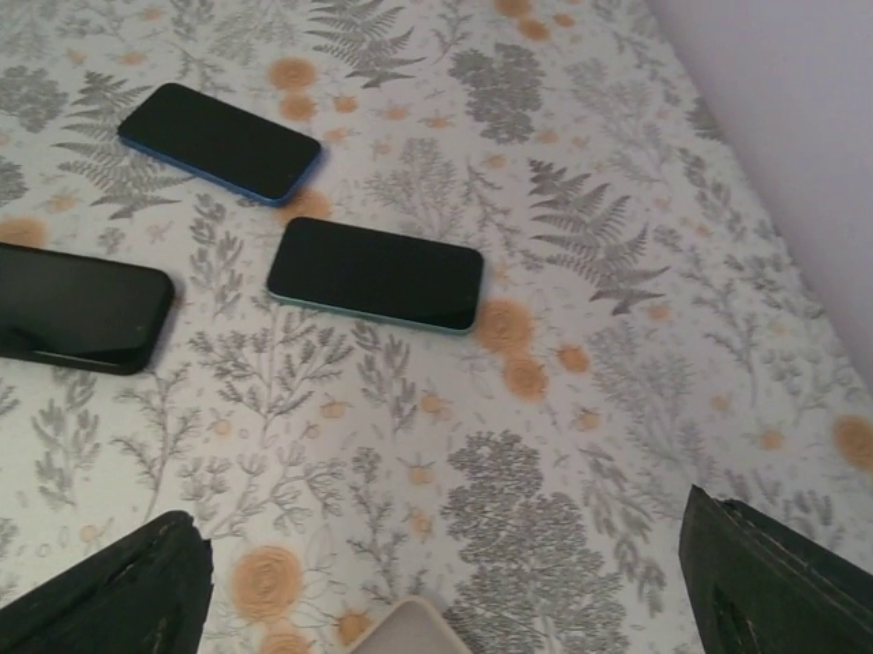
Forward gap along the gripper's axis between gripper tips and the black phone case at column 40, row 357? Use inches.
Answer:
around 9 inches
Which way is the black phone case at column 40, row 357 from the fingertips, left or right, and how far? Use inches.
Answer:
10 inches to the left
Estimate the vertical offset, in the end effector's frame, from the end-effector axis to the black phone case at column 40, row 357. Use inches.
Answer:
4 inches down
